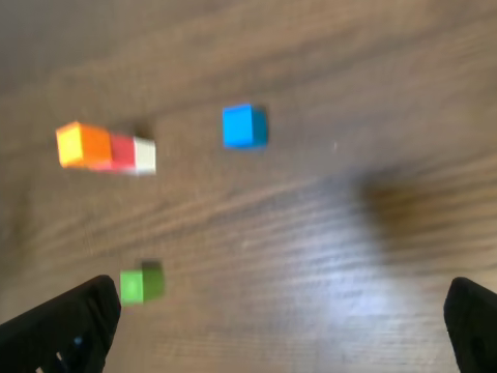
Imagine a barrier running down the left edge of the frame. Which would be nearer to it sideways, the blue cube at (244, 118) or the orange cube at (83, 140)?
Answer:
the orange cube
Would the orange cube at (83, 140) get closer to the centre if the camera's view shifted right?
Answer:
no
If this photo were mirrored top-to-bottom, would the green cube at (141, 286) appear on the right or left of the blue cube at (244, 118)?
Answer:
left
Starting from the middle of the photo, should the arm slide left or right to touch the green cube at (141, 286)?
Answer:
left
